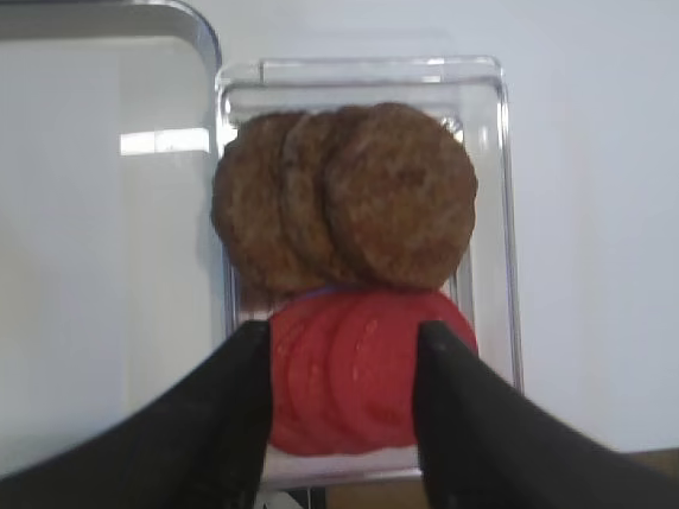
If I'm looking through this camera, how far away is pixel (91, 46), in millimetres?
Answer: Close to 299 millimetres.
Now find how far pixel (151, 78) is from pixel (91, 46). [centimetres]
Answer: Estimated: 3.3 centimetres.
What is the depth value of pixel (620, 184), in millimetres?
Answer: Depth: 321 millimetres.
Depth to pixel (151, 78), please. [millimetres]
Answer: I'd say 301 millimetres.
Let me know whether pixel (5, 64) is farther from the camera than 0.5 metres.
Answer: Nope
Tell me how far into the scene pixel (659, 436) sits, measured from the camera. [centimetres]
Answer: 31.9 centimetres, roughly.
